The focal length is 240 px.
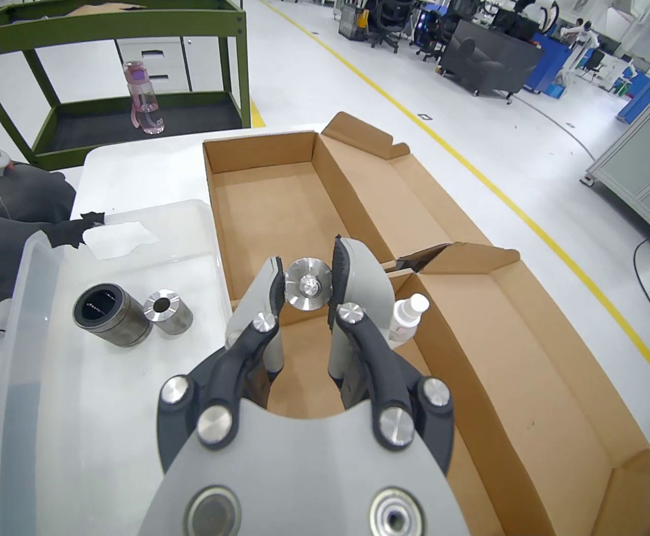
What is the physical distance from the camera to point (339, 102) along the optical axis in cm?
206.4

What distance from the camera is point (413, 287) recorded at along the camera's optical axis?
0.315m

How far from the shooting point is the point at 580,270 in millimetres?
1293

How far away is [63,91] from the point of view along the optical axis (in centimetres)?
170.5

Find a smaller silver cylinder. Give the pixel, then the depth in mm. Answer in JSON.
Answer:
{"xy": [166, 311], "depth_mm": 266}

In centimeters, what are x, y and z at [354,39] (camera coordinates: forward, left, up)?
(340.6, -54.2, 322.0)

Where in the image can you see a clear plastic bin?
(183, 233)

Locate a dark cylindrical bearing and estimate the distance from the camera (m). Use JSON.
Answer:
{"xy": [108, 314], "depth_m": 0.238}

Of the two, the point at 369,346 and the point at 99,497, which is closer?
the point at 369,346

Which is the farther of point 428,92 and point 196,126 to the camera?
point 428,92

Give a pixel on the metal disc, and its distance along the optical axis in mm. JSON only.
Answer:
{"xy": [309, 289], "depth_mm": 122}

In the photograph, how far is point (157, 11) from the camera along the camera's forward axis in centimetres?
51.5

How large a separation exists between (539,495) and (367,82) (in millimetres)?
3055

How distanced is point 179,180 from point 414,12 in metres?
4.575

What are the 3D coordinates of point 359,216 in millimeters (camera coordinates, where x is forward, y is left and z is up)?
(380, -64, 63)

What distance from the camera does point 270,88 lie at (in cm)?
207.3

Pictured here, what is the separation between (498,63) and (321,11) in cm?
380.2

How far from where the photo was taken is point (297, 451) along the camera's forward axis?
0.053m

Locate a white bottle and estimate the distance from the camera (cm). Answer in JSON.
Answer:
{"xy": [407, 316], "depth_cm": 20.9}

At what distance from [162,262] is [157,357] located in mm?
135

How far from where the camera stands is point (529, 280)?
0.389 m

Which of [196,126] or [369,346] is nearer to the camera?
[369,346]
